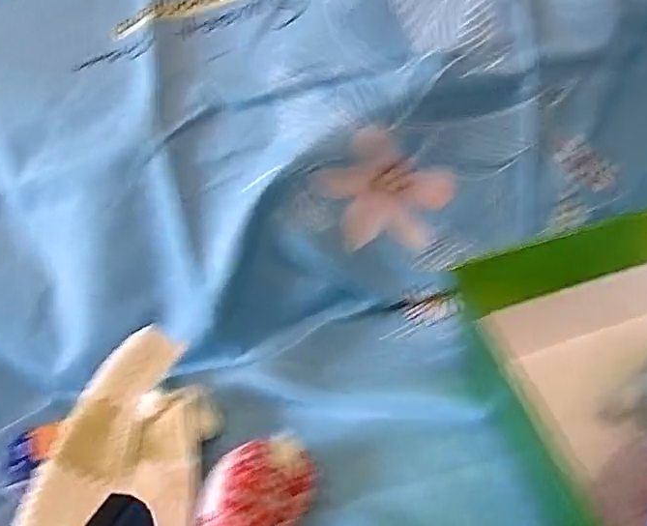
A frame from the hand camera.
### Would the surface at (421, 500) be farther from the viewpoint than the surface at (156, 291)?
A: Yes
B: No
B

### Would the surface at (140, 21) be farther from the viewpoint than the surface at (595, 316)?
A: Yes
B: No
A

### Would the surface at (64, 306) be farther from the viewpoint than the surface at (473, 266)?
A: No
B: Yes
B

### What distance separates the surface at (145, 132) from the camera?
A: 0.808 m
B: 0.173 m
C: 0.374 m
C

### Please compute the straight-line distance between the surface at (595, 316) and the surface at (473, 266).
A: 0.060 m
B: 0.085 m
B

